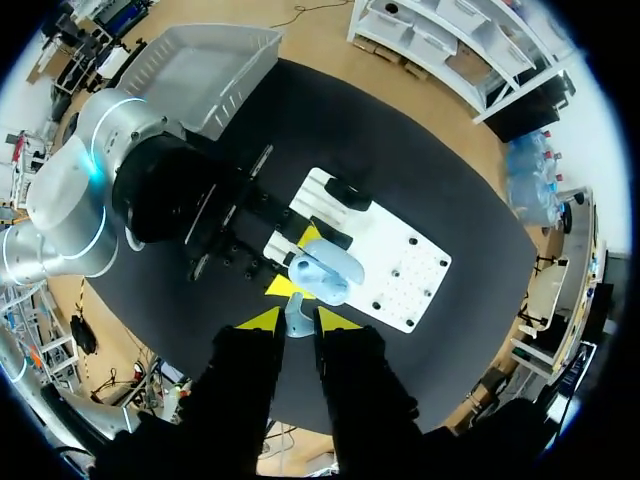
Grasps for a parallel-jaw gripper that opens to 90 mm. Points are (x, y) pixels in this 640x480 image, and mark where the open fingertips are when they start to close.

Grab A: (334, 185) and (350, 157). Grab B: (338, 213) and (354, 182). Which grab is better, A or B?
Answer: B

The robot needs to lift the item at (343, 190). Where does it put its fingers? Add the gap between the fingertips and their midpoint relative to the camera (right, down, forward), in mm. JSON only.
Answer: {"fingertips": [[337, 210], [352, 183]], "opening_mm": 48, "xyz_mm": [56, -54, 307]}

